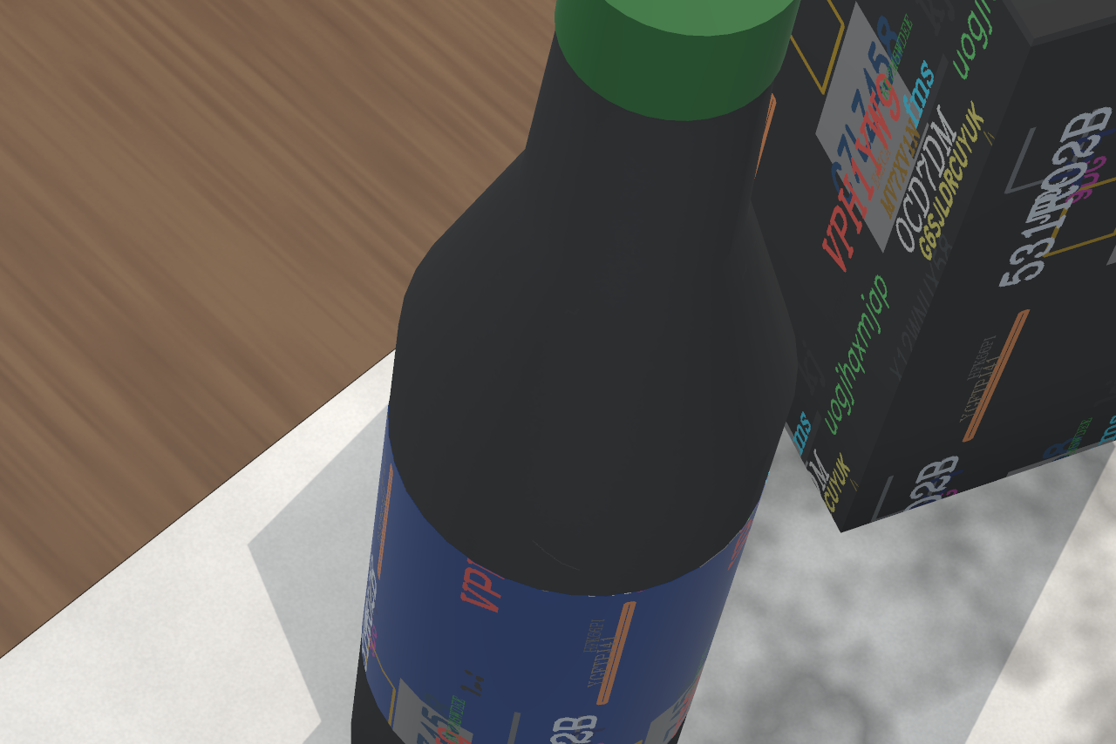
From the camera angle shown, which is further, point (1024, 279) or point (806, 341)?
point (806, 341)

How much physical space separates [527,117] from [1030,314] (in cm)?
14.0

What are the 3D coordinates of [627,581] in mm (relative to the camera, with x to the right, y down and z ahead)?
(10, 31, 446)

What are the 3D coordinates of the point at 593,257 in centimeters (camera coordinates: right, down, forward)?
(0.5, -1.5, 39.9)

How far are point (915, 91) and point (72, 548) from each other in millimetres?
186

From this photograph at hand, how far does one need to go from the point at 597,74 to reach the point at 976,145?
13.2 cm

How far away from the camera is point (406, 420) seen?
44.2cm

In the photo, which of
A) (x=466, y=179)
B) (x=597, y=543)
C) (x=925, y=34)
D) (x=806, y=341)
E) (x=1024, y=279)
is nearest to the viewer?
(x=597, y=543)

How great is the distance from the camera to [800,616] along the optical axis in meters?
0.582

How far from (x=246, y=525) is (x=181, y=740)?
47 mm

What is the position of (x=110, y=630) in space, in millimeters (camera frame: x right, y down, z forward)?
(-85, 49, 564)

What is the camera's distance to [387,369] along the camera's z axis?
1.973ft

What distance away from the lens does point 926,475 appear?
0.584m

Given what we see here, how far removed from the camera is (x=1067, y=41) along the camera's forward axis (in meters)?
0.464

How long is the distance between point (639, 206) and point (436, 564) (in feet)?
0.300

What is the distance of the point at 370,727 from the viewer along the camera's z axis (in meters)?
0.528

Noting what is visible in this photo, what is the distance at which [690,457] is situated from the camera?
42.5 centimetres

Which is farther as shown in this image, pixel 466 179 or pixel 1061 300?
pixel 466 179

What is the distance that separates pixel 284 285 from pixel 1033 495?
0.517 feet

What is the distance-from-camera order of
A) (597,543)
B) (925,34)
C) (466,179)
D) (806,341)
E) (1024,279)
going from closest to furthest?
(597,543), (925,34), (1024,279), (806,341), (466,179)

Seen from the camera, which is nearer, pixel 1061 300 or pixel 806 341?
pixel 1061 300

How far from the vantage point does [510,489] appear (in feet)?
1.405

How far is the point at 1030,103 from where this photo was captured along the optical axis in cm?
47.5
